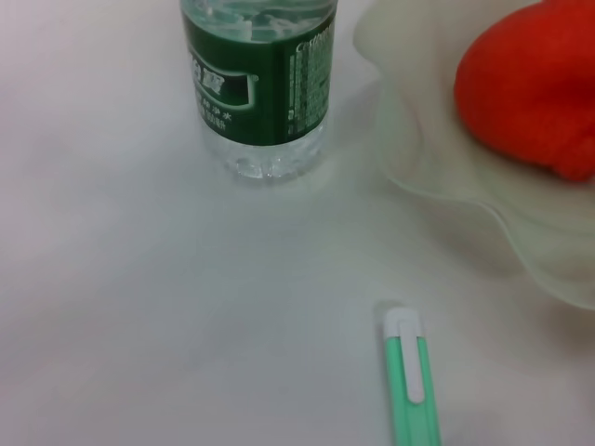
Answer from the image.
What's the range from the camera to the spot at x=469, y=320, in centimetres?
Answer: That's 22.8 cm.
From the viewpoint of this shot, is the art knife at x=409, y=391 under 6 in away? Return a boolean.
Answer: false
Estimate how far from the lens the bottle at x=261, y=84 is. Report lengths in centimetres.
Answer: Estimated at 21.2 cm.
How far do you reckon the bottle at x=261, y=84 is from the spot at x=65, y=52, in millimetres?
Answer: About 155 mm apart.
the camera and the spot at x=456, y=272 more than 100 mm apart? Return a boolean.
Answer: true
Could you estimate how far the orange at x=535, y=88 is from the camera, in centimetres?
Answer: Around 23.9 cm.
